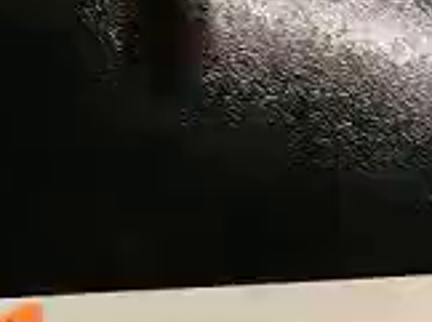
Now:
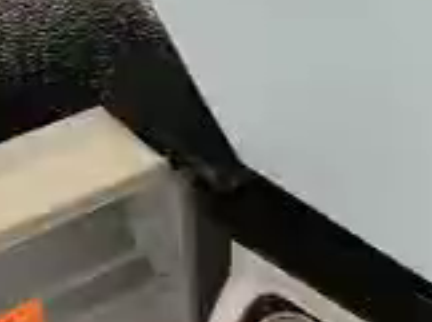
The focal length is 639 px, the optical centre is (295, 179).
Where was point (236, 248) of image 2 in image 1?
out of view
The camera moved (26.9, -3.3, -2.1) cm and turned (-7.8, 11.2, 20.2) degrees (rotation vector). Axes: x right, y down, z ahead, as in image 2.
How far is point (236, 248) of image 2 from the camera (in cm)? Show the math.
In image 1: out of view, so can't triangulate
Depth ≈ 37.7 cm
